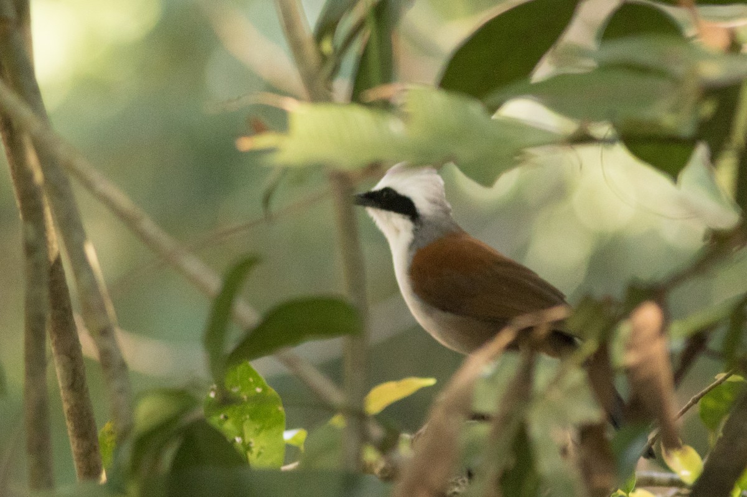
Q: length the sunlit leaf located at column 404, row 136 please
A: 0.224 metres
Q: Pick the nearer of the thin twig located at column 218, row 238 and the sunlit leaf located at column 404, row 136.
A: The sunlit leaf
Q: How much distance separates the camera from the bare stem located at column 361, row 305?
A: 0.988 metres
